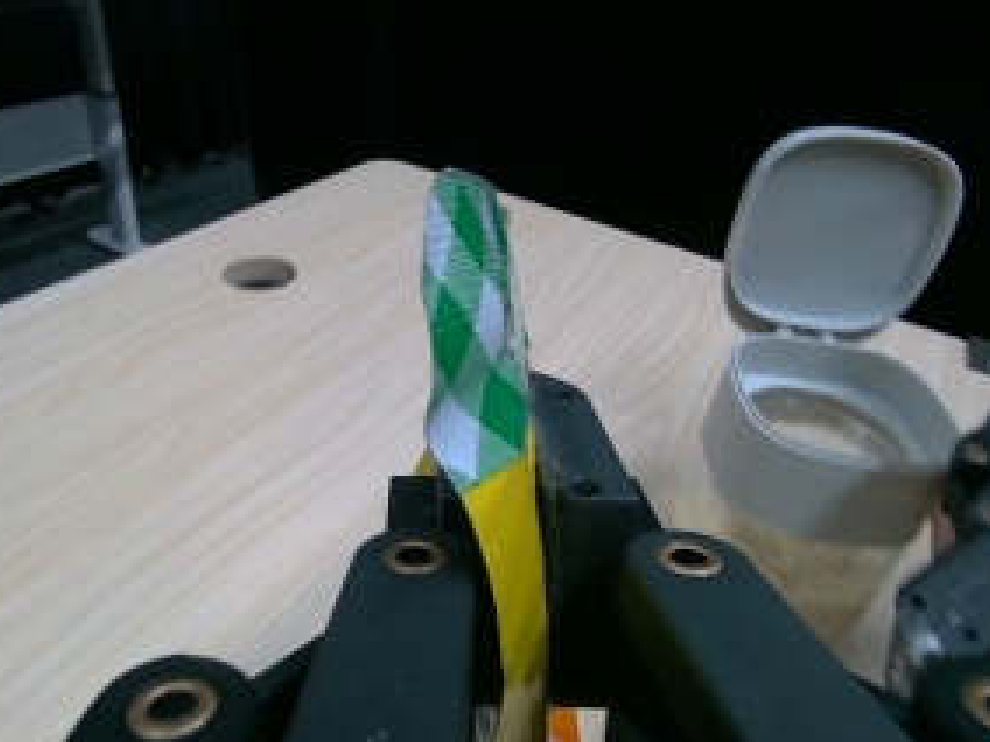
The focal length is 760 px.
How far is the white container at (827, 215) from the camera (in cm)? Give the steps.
True size ≈ 14.2 cm
Opposite edges: (815, 535), (870, 129)
Size in the image = √((870 − 815)² + (535 − 129)²) = 410 px
Depth = focal length × true size / size in the image = 760 × 14.2 / 410 = 26.3 cm
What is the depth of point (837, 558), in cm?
25.9
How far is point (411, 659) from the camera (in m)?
0.06
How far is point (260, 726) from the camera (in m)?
0.06
